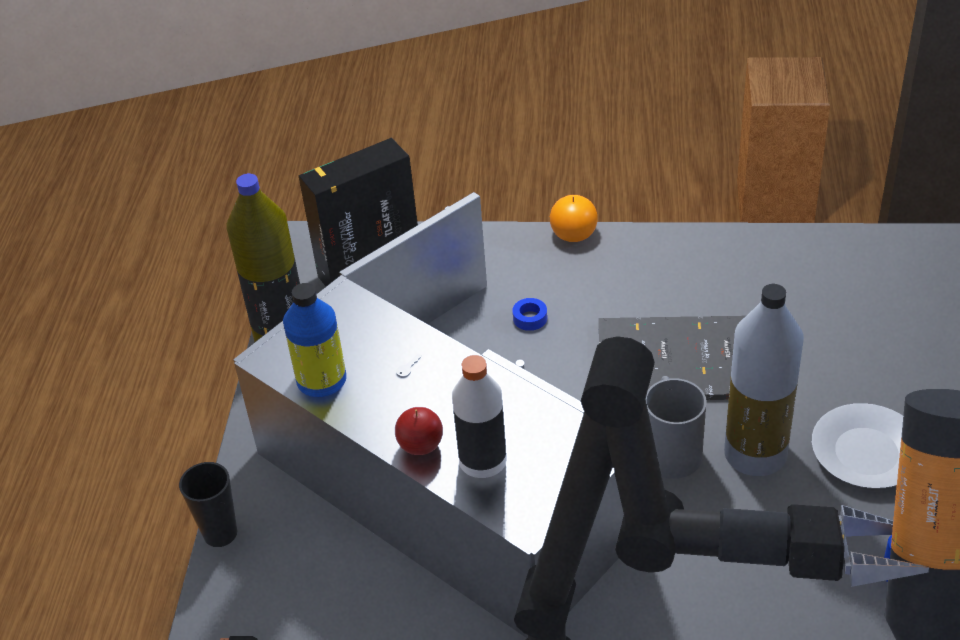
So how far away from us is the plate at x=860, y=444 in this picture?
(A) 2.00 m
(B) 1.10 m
A
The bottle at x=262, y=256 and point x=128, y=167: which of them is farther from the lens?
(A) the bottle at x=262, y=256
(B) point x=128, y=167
B
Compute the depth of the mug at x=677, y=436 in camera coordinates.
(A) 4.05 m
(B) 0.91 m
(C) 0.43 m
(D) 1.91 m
D
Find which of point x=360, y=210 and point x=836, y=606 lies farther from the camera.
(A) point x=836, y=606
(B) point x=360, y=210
B
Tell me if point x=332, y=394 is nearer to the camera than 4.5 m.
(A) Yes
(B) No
A
